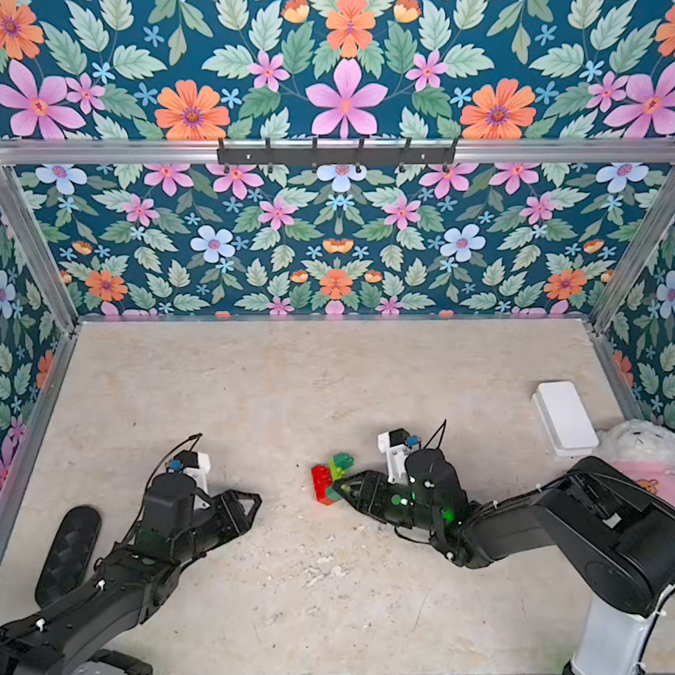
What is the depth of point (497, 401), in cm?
110.2
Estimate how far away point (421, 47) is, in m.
0.83
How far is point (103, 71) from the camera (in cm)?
85.6
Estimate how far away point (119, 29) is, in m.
0.81
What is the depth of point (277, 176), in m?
1.00
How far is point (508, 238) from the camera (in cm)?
111.4
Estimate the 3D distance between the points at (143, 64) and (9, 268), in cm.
46.2
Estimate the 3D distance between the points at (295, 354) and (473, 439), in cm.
39.2
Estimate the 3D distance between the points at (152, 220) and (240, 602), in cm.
70.7
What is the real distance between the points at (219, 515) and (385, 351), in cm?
54.2
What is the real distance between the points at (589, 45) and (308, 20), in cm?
42.1
